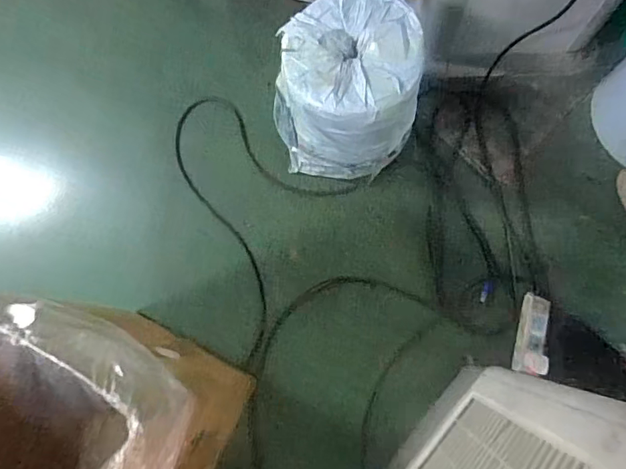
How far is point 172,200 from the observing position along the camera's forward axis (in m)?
1.750

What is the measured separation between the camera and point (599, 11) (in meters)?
1.167

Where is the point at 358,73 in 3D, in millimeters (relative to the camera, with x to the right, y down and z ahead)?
(97, -349, 1006)

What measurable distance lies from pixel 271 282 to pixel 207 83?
2.156 ft

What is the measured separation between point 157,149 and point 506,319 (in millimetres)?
1835

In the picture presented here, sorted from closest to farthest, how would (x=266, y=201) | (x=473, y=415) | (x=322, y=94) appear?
1. (x=473, y=415)
2. (x=322, y=94)
3. (x=266, y=201)

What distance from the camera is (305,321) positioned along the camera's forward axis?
1.311 metres

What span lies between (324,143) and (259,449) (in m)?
0.751

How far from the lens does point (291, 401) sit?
4.170ft

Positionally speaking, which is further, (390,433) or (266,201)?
(266,201)

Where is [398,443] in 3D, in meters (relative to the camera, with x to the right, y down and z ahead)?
(0.204, 0.492, 1.238)

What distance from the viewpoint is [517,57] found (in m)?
1.369

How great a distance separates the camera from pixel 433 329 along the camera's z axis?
1302 mm

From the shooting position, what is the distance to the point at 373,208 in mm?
1354

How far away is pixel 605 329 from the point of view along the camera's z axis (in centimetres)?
121.9

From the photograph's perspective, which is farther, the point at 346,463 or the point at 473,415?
the point at 346,463

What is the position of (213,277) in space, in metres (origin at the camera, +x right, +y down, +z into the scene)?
(-0.267, 0.108, 1.319)

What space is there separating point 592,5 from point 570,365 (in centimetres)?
87.5

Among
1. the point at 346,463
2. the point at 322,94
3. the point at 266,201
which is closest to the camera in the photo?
the point at 322,94

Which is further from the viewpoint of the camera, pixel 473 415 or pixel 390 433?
pixel 390 433

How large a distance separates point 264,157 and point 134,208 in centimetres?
159.7

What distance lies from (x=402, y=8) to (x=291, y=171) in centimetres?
53.6

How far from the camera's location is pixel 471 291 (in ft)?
4.296
